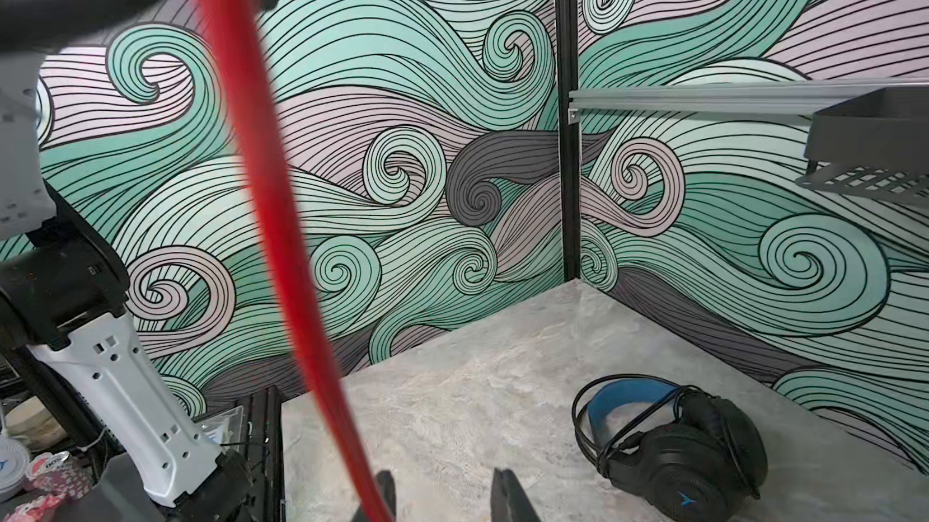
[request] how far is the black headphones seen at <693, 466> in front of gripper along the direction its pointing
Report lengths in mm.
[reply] About 204 mm.
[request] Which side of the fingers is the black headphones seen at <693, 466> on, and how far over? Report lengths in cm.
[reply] It comes to 26.6 cm to the right.
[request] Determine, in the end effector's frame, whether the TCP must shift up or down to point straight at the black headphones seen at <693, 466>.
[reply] The gripper should go down.
